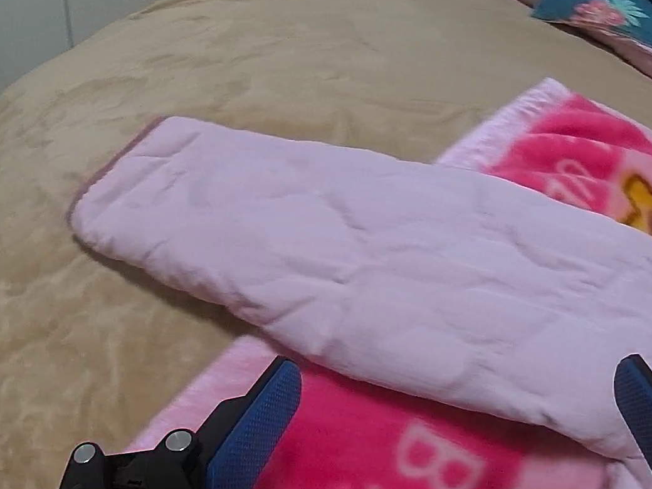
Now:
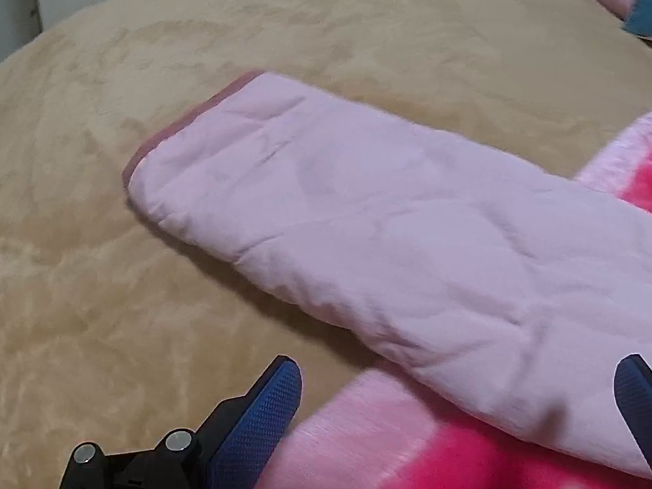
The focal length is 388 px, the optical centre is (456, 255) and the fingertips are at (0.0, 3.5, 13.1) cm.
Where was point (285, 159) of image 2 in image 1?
[181, 184]
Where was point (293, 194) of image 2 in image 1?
[182, 209]
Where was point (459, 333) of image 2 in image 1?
[289, 292]
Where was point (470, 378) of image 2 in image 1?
[302, 327]
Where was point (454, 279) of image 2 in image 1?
[289, 253]
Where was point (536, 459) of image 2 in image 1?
[375, 398]
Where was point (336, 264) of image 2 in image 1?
[204, 253]
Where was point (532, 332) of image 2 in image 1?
[354, 287]
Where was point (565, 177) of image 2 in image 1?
[420, 161]
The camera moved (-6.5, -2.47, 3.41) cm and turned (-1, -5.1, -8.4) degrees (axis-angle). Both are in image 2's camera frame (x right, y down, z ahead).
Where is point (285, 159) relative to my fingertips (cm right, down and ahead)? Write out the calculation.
Same point in image 1: (181, 184)
Lens distortion: too large to triangulate
Depth ~ 17.7 cm
Right of the camera ~ -8.5 cm
Down from the camera ~ -4.8 cm
Offset = (right, down, depth) - fingertips = (-8.5, -4.8, 17.7) - (0.0, 3.5, 13.1) = (-8.5, -8.3, 4.6) cm
If I closed now, would that point be between the fingertips? no
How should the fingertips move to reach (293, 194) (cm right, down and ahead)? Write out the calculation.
Same point in image 1: (182, 209)
Lens distortion: too large to triangulate
Depth ~ 16.0 cm
Right of the camera ~ -7.2 cm
Down from the camera ~ -2.7 cm
Offset = (right, down, depth) - fingertips = (-7.2, -2.7, 16.0) - (0.0, 3.5, 13.1) = (-7.2, -6.2, 2.9) cm
If I closed now, would that point be between the fingertips? no
